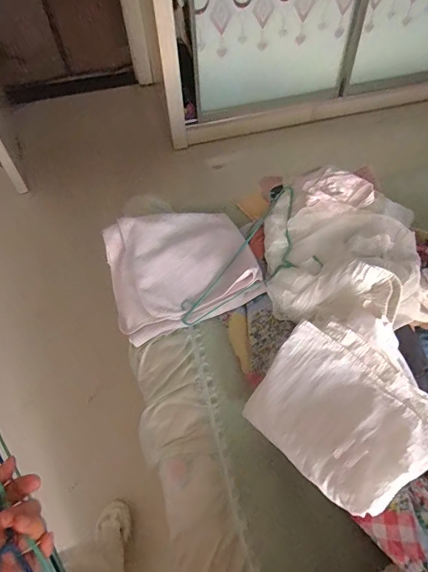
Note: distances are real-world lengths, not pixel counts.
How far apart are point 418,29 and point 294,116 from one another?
631 mm

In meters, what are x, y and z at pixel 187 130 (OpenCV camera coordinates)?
(-0.132, -0.763, 1.995)

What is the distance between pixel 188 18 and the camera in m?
1.652

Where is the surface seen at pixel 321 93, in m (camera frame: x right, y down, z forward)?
(0.531, -0.950, 2.004)

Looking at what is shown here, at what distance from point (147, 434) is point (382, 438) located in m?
0.425

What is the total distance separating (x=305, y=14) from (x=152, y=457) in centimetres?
181.1

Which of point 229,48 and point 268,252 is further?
point 229,48

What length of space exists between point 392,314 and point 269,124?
5.258 feet

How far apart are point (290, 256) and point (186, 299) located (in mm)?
250

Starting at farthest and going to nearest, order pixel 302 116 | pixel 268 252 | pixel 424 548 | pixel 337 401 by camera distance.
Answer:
pixel 302 116
pixel 268 252
pixel 337 401
pixel 424 548

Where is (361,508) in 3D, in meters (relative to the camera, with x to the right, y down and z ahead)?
(0.199, 0.300, 0.547)

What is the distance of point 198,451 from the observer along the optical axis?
29.05 inches

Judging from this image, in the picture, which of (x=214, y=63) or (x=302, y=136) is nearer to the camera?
(x=214, y=63)

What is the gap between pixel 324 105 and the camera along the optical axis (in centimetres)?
205.9

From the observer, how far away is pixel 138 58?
7.570 feet

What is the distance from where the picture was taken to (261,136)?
83.79 inches

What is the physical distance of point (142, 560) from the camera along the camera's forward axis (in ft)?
3.252

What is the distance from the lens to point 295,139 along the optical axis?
2.182 meters

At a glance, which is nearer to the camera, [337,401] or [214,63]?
[337,401]

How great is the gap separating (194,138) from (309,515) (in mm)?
1750

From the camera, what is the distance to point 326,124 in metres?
2.148

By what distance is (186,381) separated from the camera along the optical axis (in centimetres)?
80.6

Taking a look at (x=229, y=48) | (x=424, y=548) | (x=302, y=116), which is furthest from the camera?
(x=302, y=116)
